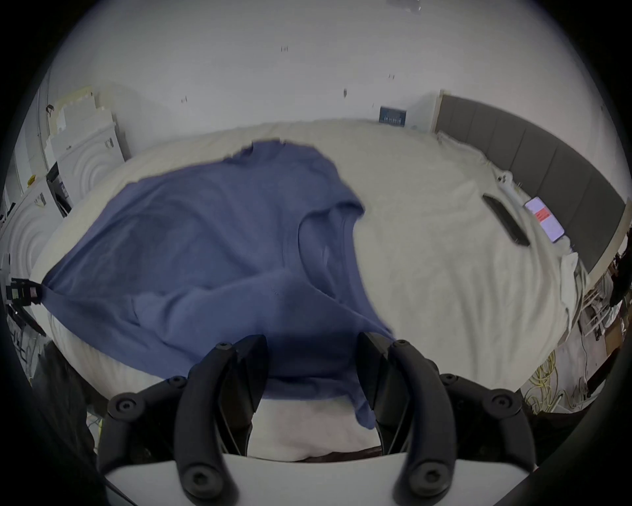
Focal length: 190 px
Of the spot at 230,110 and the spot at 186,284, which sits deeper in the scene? the spot at 230,110
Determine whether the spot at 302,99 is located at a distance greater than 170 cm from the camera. no
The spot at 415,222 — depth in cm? roughly 24.7 cm
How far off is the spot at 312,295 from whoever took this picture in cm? roughly 17.4 cm
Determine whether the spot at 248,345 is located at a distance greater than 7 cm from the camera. yes
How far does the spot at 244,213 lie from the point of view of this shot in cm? roughly 31.1 cm
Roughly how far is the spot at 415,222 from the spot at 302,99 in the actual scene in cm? roughly 102.4 cm
